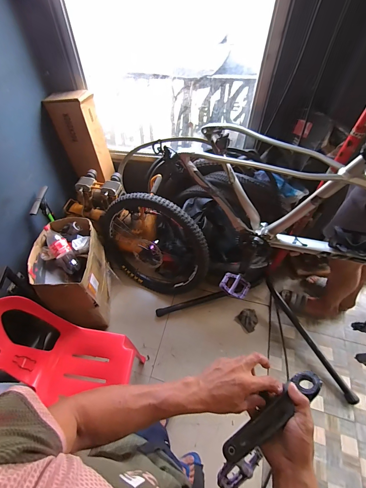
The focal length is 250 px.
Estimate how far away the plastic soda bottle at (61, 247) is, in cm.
136.2
